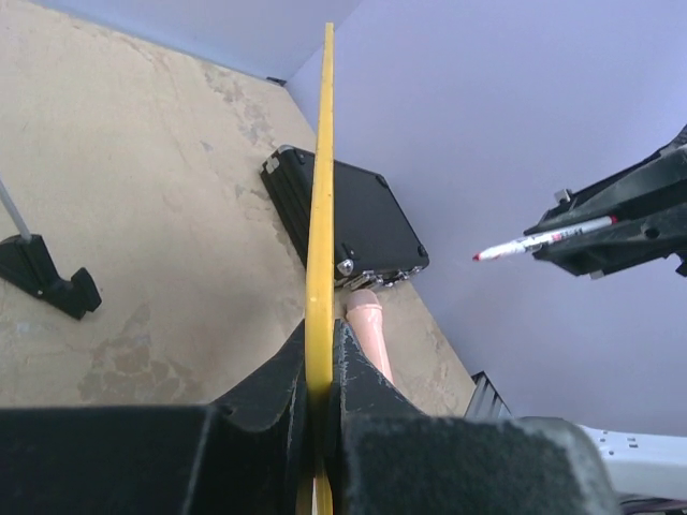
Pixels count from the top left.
The z-distance from the camera to pixel column 41, row 92 is 0.388 m.
The black rectangular hard case at column 344, row 220 lies at roughly 0.580 m from the camera.
Judging by eye, pixel column 623, row 473 is 0.446 m from the camera.
The distance of pixel column 534, row 43 from the black rectangular hard case at column 344, row 220 is about 0.449 m.
